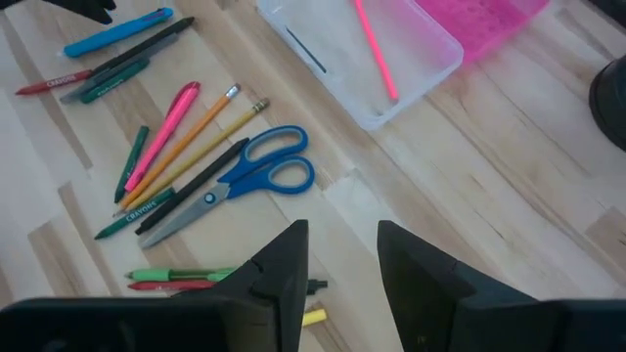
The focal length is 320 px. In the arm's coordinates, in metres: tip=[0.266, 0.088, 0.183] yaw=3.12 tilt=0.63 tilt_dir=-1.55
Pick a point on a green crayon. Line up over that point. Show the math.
Green crayon: at (132, 217)
Spot straight below the gripper: (331, 253)
Offset right in the image ≈ -0.199 m
Offset up in the image ≈ 0.036 m
Image right, in the arm's axes = (cos(yaw), sin(yaw)) = (cos(3.12), sin(3.12)) = (-1.000, 0.022)
Image up, in the arm's axes = (-sin(yaw), cos(yaw)) = (-0.022, -1.000)
Move = offset right × image right + offset up × image up = -0.199 × (-1.000, 0.022) + 0.036 × (-0.022, -1.000) = (0.198, -0.040) m
Goal = tip + move = (0.266, 0.088) + (0.198, -0.040) = (0.464, 0.048) m
Distance to move = √(0.198² + (-0.040)²) = 0.202 m
Lined up before the move (within 0.02 m)? 0.202 ≥ 0.02, so no
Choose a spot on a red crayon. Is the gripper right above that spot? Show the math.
Red crayon: at (48, 83)
Spot straight below the gripper: (331, 253)
Offset right in the image ≈ -0.327 m
Offset up in the image ≈ 0.194 m
Image right, in the arm's axes = (cos(yaw), sin(yaw)) = (cos(3.12), sin(3.12)) = (-1.000, 0.022)
Image up, in the arm's axes = (-sin(yaw), cos(yaw)) = (-0.022, -1.000)
Move = offset right × image right + offset up × image up = -0.327 × (-1.000, 0.022) + 0.194 × (-0.022, -1.000) = (0.323, -0.201) m
Goal = tip + move = (0.266, 0.088) + (0.323, -0.201) = (0.589, -0.113) m
Distance to move = √(0.323² + (-0.201)²) = 0.380 m
Lined up (within 0.02 m)? 0.380 ≥ 0.02, so no
